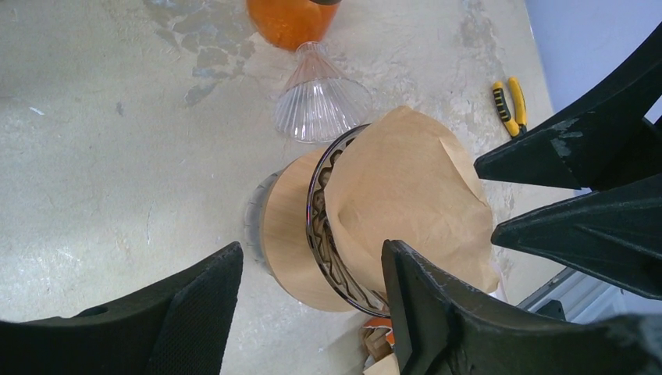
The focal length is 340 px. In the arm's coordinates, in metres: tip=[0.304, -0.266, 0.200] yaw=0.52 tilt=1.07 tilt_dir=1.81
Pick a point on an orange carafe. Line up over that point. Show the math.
Orange carafe: pixel (293, 21)
Spot straight below the gripper: (266, 244)
Error right in the picture ≈ 0.032 m
Error up in the picture ≈ 0.206 m
Picture right, in the arm's axes = (cos(yaw), sin(yaw)) = (cos(0.52), sin(0.52)) = (0.868, 0.497)
Picture up, in the arm's axes = (-sin(yaw), cos(yaw)) = (-0.497, 0.868)
Move = error right * picture right + error up * picture up = 0.032 * (0.868, 0.497) + 0.206 * (-0.497, 0.868) = (-0.075, 0.195) m
New position = tip + move = (0.304, -0.266) + (-0.075, 0.195) = (0.229, -0.071) m
Distance to move = sqrt((-0.075)^2 + 0.195^2) = 0.209 m
Already lined up (within 0.02 m)? 0.209 >= 0.02, so no
